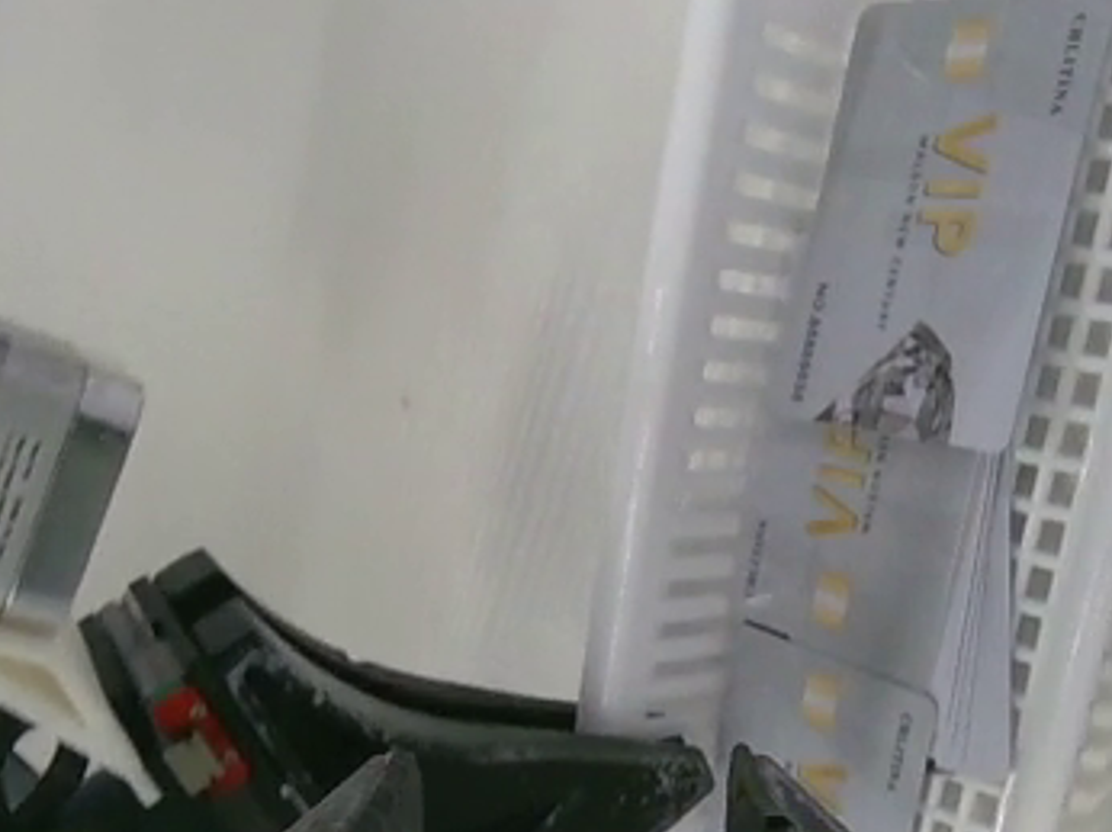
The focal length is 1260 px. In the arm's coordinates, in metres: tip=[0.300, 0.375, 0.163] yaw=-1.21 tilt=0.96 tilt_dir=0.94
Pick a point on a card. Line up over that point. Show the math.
Card: at (965, 117)
Going straight down, the gripper lands at: (991, 650)
Gap right in the image ≈ -0.005 m
Gap up in the image ≈ 0.102 m
Image right, in the arm's axes = (cos(yaw), sin(yaw)) = (cos(-1.21), sin(-1.21)) = (0.353, -0.936)
Image up, in the arm's axes = (-sin(yaw), cos(yaw)) = (0.936, 0.353)
Move = gap right × image right + gap up × image up = -0.005 × (0.353, -0.936) + 0.102 × (0.936, 0.353) = (0.094, 0.041) m
New position = tip + move = (0.300, 0.375) + (0.094, 0.041) = (0.394, 0.416) m
Distance to move = √(0.094² + 0.041²) = 0.103 m
Lined up before moving (within 0.02 m)? 0.103 ≥ 0.02, so no
